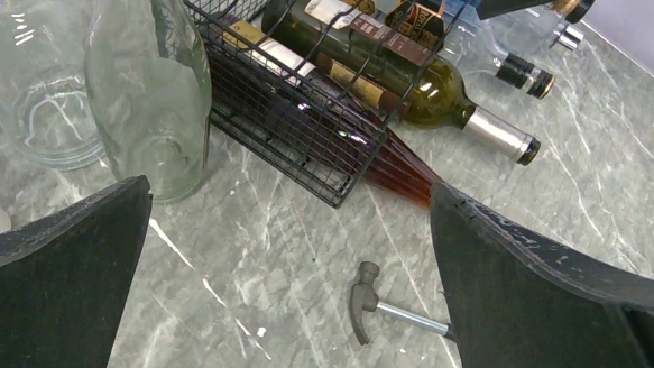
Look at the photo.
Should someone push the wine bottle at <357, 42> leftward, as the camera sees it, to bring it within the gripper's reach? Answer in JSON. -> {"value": "yes"}
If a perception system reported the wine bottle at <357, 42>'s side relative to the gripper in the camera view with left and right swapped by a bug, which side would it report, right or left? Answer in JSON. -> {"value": "left"}
